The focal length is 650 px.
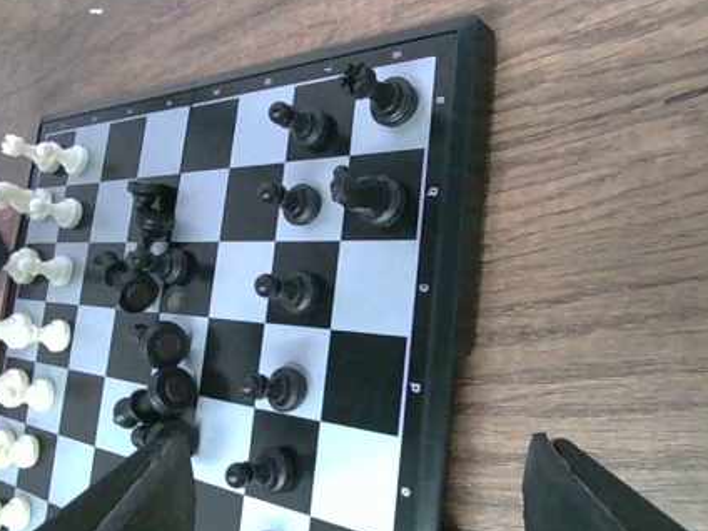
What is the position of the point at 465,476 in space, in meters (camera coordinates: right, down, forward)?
(0.036, 0.068, 0.211)

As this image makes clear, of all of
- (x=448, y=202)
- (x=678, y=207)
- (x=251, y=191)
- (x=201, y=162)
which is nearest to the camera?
(x=678, y=207)

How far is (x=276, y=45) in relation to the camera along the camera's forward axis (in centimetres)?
29.5

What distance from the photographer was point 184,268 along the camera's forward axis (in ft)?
0.912

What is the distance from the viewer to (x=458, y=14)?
23.9 centimetres

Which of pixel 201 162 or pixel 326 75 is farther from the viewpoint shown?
pixel 201 162

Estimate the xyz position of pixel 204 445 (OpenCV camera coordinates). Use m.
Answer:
(-0.059, 0.070, 0.257)

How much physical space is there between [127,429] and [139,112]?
15.3cm

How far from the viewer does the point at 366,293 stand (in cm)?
22.4

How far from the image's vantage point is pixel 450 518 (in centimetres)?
21.2

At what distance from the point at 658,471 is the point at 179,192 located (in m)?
0.217

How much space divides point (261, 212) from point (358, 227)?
0.049 metres

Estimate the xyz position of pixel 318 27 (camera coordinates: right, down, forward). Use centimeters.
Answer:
(-1.6, -10.4, 28.1)

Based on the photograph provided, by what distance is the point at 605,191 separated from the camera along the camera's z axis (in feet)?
0.651

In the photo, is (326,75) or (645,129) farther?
(326,75)

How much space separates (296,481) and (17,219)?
28.2cm

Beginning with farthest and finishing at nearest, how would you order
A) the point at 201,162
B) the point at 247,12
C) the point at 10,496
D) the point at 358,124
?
the point at 10,496 → the point at 247,12 → the point at 201,162 → the point at 358,124

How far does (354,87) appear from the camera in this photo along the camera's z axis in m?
0.206

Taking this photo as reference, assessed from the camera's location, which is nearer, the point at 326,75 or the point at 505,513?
the point at 505,513

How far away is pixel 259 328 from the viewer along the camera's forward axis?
0.822 ft

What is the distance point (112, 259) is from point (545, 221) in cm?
19.7

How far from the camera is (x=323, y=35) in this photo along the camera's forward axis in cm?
27.9
